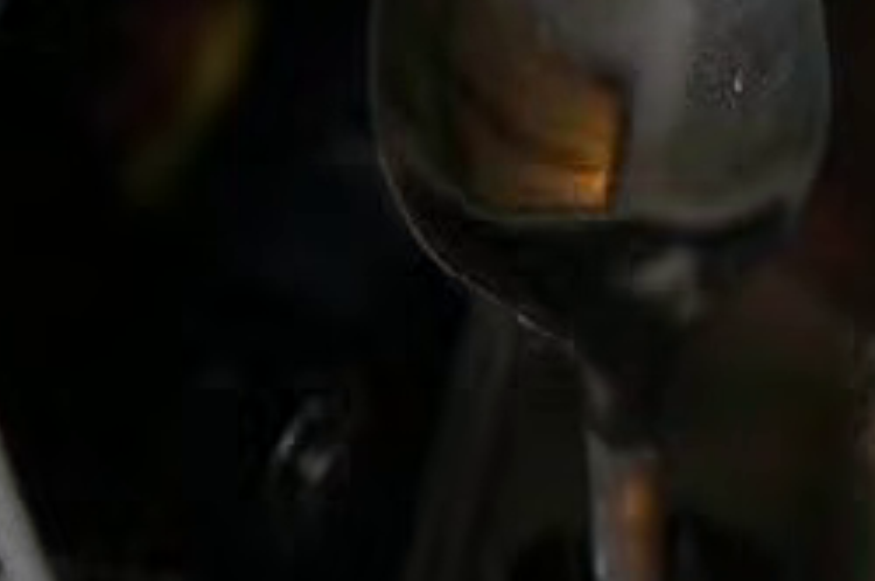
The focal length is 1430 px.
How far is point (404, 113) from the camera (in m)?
0.13
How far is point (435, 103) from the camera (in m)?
0.13
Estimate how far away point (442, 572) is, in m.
0.47
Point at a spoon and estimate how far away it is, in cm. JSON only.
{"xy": [600, 50], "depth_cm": 12.2}
